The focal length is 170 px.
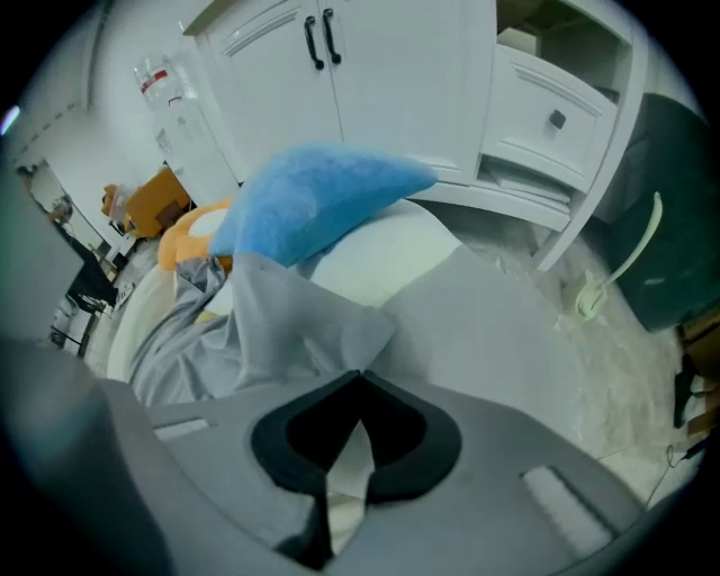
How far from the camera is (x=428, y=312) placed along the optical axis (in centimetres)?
15.7

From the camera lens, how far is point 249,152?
34.9cm

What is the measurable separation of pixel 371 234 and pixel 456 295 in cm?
12.3

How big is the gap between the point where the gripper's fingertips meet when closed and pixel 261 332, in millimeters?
79

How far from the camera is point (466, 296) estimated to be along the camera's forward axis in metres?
0.158

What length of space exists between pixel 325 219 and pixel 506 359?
0.733 ft

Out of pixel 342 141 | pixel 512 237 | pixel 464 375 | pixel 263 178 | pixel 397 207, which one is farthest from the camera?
pixel 512 237

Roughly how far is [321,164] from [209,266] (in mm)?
273

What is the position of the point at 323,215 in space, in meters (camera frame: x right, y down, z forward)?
(-0.039, -0.081, 0.172)

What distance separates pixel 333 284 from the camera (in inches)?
8.03

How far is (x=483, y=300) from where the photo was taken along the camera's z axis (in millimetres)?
154

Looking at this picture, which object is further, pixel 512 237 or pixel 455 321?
pixel 512 237

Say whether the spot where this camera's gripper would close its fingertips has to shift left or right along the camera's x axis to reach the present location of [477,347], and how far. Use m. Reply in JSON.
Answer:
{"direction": "right", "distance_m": 0.115}

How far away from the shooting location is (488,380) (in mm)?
110

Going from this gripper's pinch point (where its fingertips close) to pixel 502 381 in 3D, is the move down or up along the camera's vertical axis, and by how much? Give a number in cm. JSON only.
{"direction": "down", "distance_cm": 2.2}

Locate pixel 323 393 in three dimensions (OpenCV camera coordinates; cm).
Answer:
(-1.8, 5.1, 7.7)

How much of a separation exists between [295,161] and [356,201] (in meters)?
0.082

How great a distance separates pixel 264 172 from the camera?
0.152 m

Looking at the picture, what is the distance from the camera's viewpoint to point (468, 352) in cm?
13.3

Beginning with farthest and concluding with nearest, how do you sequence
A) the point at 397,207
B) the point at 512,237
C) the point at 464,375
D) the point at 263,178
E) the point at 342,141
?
the point at 512,237, the point at 342,141, the point at 397,207, the point at 263,178, the point at 464,375

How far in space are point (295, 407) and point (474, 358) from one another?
148 mm

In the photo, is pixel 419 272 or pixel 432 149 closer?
pixel 419 272

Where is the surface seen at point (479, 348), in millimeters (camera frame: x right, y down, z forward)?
(111, 53, 134)

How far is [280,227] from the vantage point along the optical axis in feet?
0.502

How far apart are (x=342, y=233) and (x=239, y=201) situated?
0.130 metres

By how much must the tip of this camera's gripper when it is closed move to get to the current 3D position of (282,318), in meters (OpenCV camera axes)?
(-0.057, -0.030, 0.027)

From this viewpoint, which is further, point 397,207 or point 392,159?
point 397,207
